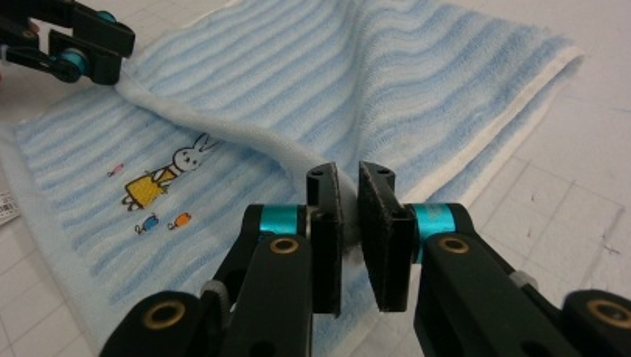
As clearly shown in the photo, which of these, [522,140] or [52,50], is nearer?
[522,140]

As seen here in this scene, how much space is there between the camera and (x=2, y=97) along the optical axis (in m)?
0.252

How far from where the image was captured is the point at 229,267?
71 millimetres

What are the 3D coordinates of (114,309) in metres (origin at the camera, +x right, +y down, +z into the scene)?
(-0.085, 0.056, 0.140)

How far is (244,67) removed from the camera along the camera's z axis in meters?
0.238

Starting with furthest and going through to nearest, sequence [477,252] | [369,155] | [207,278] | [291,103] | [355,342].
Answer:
[291,103] → [369,155] → [207,278] → [355,342] → [477,252]

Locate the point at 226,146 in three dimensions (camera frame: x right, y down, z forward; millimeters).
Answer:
(-51, -18, 192)

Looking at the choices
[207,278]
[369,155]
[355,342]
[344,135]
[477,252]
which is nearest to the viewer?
[477,252]

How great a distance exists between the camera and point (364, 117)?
0.595 ft

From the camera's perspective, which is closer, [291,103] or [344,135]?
[344,135]

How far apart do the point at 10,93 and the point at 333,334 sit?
0.300m

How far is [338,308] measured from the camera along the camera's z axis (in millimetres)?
82

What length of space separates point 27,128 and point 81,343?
0.553ft

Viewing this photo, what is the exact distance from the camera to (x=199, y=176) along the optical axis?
0.181 metres

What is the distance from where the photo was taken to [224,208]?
16.6cm

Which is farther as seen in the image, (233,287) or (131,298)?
(131,298)

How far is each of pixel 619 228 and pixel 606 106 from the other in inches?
3.11

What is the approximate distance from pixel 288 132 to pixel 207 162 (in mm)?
48

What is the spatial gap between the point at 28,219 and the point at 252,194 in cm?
12.0

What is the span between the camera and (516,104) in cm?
18.1

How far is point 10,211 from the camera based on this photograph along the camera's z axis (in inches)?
7.04

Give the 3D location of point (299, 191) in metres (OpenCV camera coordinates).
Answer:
(-0.008, 0.006, 0.157)

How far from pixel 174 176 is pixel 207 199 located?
2.8cm
